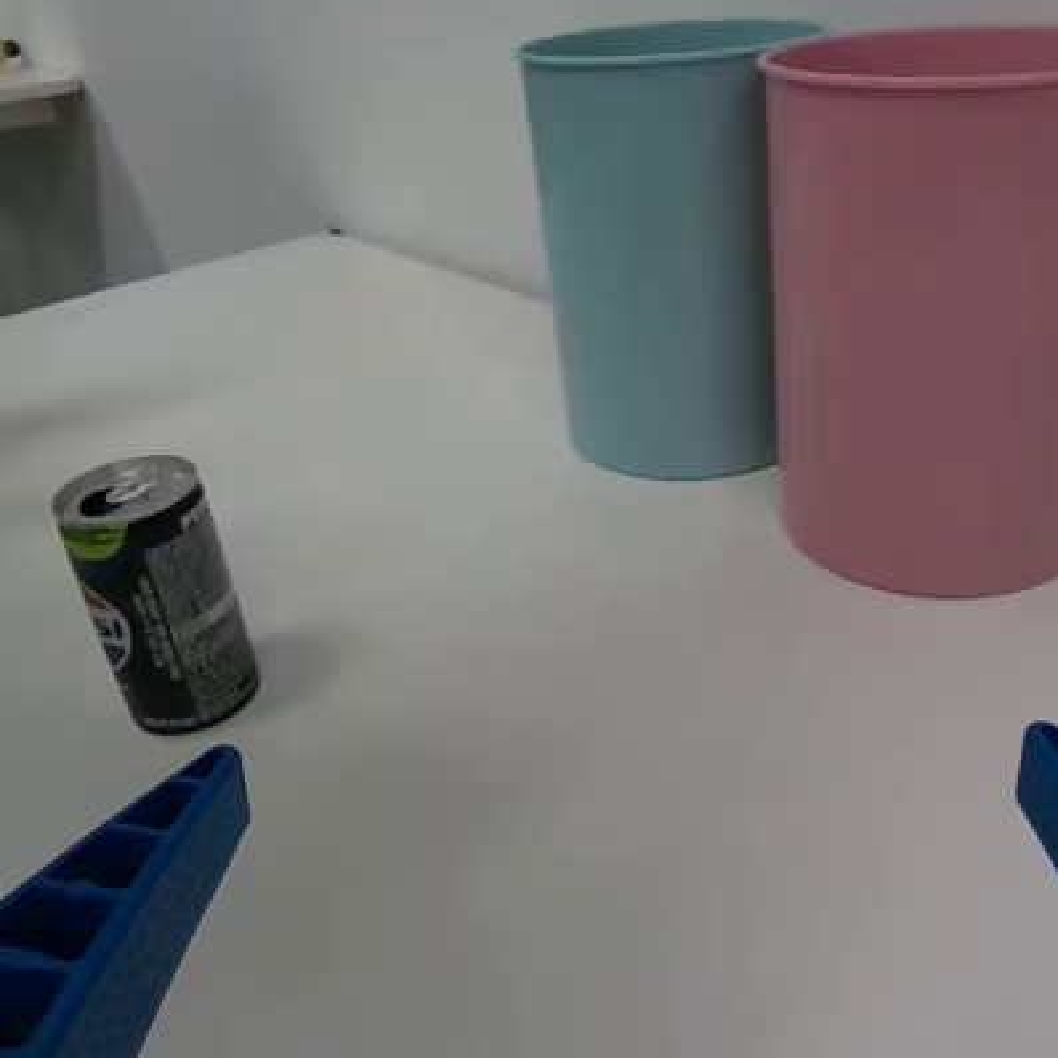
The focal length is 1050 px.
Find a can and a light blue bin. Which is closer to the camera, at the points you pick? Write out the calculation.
Can: pixel (160, 594), depth: about 38.7 cm
Light blue bin: pixel (663, 253), depth: about 51.7 cm
Comparison: 38.7 < 51.7
Answer: can
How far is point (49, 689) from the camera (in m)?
0.45
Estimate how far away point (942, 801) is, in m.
0.36
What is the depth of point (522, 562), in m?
0.52
